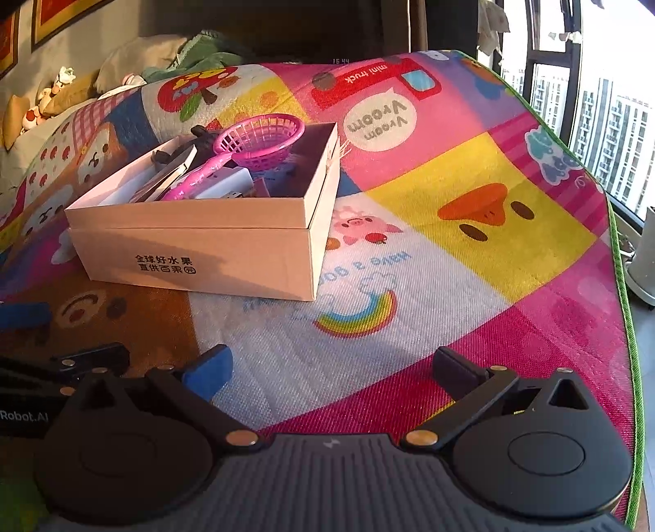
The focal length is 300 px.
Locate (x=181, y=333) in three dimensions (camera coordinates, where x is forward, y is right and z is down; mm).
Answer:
(168, -91, 35)

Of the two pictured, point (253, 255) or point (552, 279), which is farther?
point (552, 279)

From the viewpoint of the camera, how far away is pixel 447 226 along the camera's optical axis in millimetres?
270

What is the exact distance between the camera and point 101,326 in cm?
16.6

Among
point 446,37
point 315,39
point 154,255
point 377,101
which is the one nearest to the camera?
point 154,255

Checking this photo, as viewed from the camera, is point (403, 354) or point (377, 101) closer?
point (403, 354)

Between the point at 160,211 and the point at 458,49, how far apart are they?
98.5cm

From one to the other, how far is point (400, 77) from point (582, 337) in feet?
1.161

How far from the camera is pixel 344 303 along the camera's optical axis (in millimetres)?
190

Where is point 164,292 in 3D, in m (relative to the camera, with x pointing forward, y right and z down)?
(0.196, -0.120, 0.012)

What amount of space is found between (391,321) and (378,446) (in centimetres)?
12.7

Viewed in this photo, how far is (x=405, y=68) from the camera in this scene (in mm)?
329

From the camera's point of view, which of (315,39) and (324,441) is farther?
(315,39)

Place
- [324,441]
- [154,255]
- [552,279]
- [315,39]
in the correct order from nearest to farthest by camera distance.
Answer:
1. [324,441]
2. [154,255]
3. [552,279]
4. [315,39]

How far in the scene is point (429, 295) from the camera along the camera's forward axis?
196 millimetres

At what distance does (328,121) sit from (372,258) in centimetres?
20.1

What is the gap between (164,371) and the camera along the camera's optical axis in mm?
82

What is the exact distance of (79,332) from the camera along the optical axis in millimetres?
159

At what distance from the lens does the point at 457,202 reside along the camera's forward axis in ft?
0.999

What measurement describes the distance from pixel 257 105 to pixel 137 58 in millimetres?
861

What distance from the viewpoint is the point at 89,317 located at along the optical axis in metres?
0.172

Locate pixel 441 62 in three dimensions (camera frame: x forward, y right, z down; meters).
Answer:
(0.344, 0.161, -0.311)

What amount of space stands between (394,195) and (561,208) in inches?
8.05
